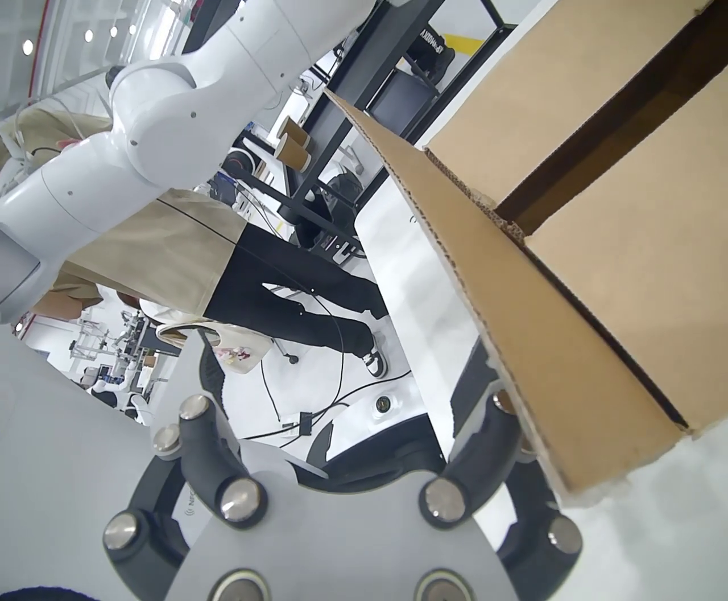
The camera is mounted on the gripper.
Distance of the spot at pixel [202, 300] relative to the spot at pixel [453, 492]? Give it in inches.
33.9

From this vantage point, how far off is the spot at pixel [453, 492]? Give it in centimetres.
5.7

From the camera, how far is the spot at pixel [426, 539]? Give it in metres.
0.053

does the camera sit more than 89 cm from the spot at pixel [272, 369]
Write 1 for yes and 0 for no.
1

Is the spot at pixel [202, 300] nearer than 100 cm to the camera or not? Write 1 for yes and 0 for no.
1

